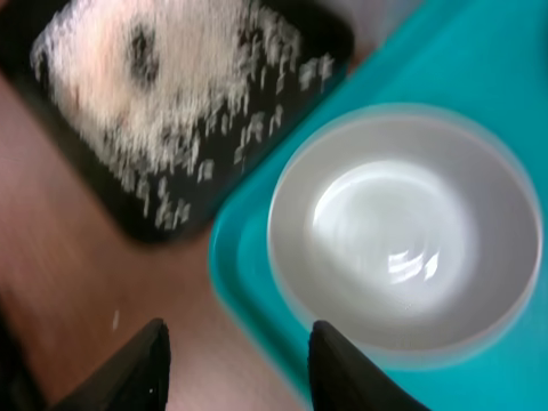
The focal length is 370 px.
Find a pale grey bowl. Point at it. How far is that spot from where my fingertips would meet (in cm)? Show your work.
Where the fingertips would meet: pixel (236, 340), depth ≈ 9.5 cm
Pale grey bowl: pixel (407, 233), depth ≈ 21.2 cm
Forward = object depth - fingertip depth = 21.2 - 9.5 = 11.7 cm
Right of the fingertips ≈ 9.8 cm
Down from the fingertips ≈ -1.8 cm
Distance = √(forward² + right² + down²) = √(11.7² + 9.8² + (-1.8)²) = 15.4 cm
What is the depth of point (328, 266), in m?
0.22
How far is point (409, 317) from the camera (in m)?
0.20
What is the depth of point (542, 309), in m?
0.19
